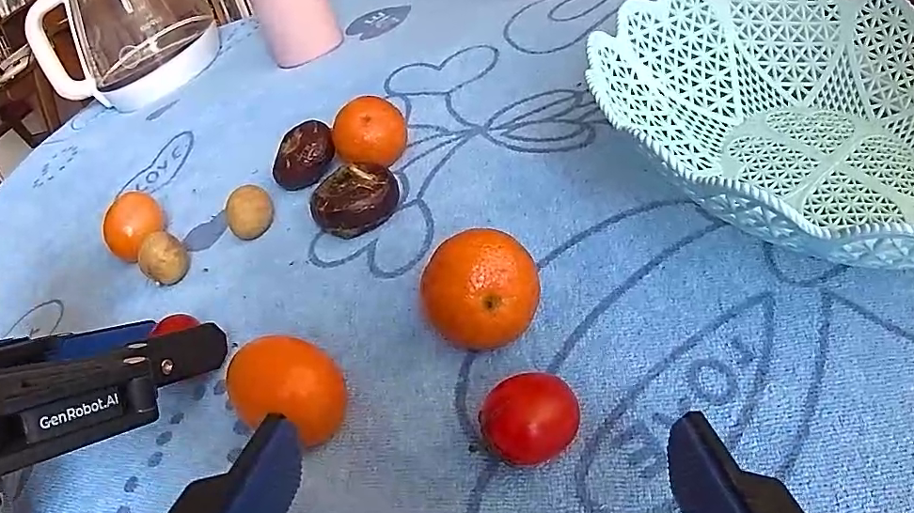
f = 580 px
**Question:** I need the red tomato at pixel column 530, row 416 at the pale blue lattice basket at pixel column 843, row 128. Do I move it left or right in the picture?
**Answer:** right

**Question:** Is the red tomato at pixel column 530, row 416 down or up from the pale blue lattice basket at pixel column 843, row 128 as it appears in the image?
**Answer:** down

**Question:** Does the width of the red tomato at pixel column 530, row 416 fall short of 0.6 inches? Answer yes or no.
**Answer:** no

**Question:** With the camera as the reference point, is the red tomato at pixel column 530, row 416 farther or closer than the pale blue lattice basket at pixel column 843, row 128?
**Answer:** closer

